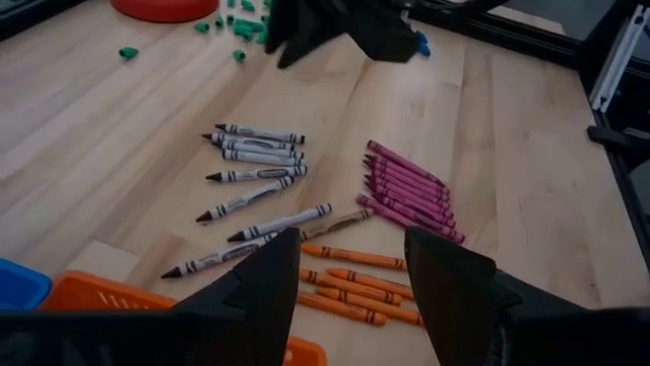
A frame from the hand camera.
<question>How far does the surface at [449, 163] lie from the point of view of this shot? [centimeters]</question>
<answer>36.4 centimeters.</answer>
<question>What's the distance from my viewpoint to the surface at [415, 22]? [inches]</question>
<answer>22.3 inches.</answer>
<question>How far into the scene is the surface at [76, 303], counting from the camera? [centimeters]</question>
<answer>17.9 centimeters.</answer>
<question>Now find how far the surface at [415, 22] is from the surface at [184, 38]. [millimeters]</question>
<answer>378 millimeters.</answer>
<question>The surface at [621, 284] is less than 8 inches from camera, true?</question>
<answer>No.</answer>
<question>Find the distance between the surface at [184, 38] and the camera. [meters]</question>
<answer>0.432 meters.</answer>
